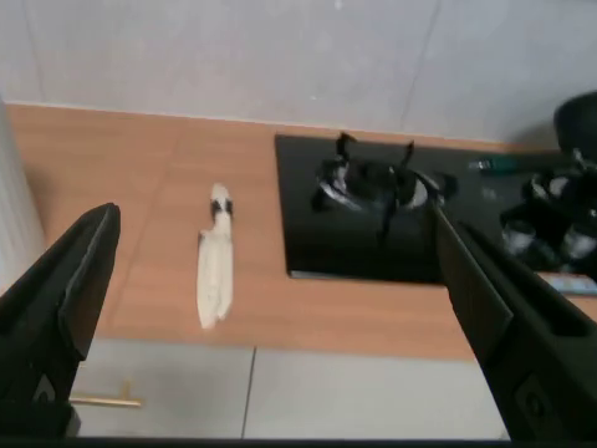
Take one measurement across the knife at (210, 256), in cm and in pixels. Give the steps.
Real span ≈ 4.4 cm
Endpoints: (198, 256), (233, 256)
Span in pixels = 233 - 198 = 35 px
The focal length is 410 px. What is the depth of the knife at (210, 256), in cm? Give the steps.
Depth = focal length × real span / span in pixels = 410 × 4.4 / 35 = 51.5 cm
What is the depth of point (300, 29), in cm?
79.9
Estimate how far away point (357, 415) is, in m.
0.570
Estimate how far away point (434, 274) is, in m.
0.535
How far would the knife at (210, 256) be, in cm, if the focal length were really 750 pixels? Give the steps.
Depth = focal length × real span / span in pixels = 750 × 4.4 / 35 = 94.3 cm
